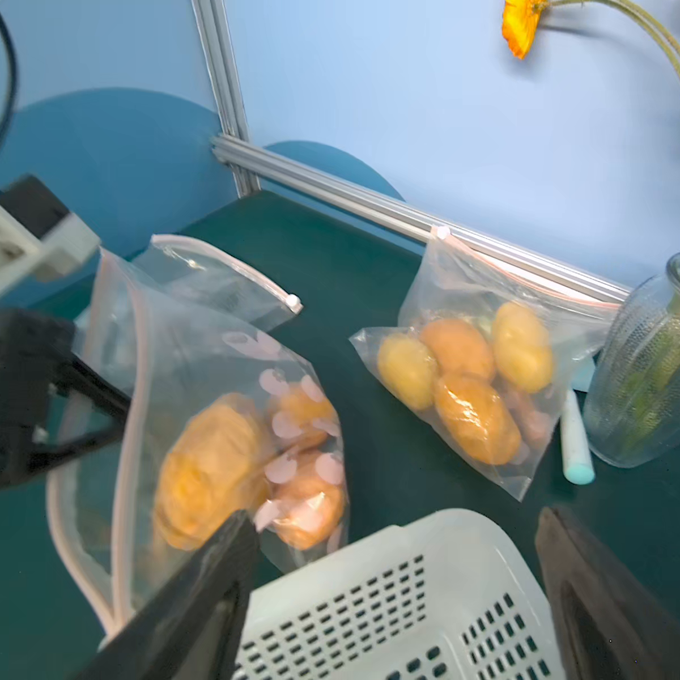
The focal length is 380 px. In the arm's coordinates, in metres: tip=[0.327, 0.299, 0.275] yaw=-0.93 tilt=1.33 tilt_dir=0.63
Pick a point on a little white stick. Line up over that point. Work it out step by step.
Little white stick: at (576, 448)
Going straight down, the gripper lands: below the picture
Gap right in the picture ≈ 0.185 m
Gap up in the picture ≈ 0.171 m
Picture right, in the arm's axes = (cos(yaw), sin(yaw)) = (cos(-0.93), sin(-0.93)) = (0.598, -0.802)
Picture up, in the arm's axes = (-sin(yaw), cos(yaw)) = (0.802, 0.598)
Move = gap right × picture right + gap up × picture up = 0.185 × (0.598, -0.802) + 0.171 × (0.802, 0.598) = (0.248, -0.046) m
New position = tip + move = (0.327, 0.299) + (0.248, -0.046) = (0.575, 0.253) m
Distance to move = √(0.248² + (-0.046)²) = 0.252 m
Lined up before moving (within 0.02 m)? 0.252 ≥ 0.02, so no
